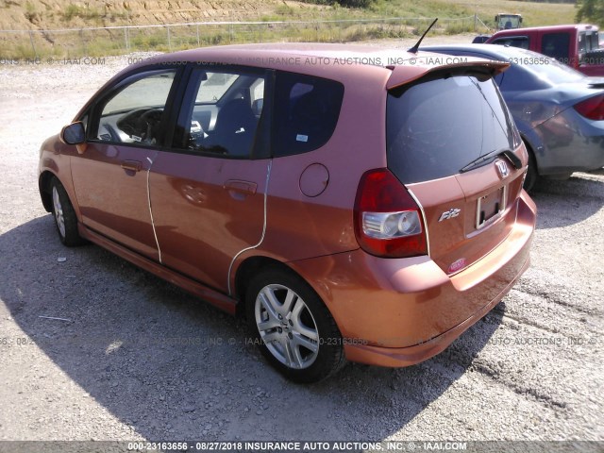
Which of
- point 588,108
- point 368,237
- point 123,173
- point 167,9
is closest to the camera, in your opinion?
point 368,237

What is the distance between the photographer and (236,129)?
327cm

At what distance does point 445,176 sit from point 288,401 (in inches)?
58.3

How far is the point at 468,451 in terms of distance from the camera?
2.64 metres

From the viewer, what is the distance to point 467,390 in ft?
10.1

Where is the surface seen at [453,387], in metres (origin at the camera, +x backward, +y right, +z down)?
(-3.09, 0.85, 0.91)

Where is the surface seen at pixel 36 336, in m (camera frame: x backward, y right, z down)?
(-3.70, -1.79, 0.74)

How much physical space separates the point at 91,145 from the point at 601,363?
12.7 ft

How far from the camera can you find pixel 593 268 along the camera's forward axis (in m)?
4.45

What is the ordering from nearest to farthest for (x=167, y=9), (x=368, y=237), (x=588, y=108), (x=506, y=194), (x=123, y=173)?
1. (x=368, y=237)
2. (x=506, y=194)
3. (x=123, y=173)
4. (x=588, y=108)
5. (x=167, y=9)

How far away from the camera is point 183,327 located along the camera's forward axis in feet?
12.4

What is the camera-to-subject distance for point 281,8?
4316 cm

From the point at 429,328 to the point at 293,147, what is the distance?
1.16m

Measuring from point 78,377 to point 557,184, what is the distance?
5796 mm

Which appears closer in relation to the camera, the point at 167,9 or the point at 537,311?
the point at 537,311

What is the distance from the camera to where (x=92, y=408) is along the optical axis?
300 cm

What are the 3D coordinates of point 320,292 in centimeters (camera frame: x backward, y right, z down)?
(-276, 9, 33)

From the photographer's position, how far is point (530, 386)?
3.08m

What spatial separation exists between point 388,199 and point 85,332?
7.72 feet

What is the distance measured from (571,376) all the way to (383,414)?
1.15m

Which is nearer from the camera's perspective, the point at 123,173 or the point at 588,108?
the point at 123,173

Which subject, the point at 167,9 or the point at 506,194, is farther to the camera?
the point at 167,9

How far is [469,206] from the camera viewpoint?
2.89 meters
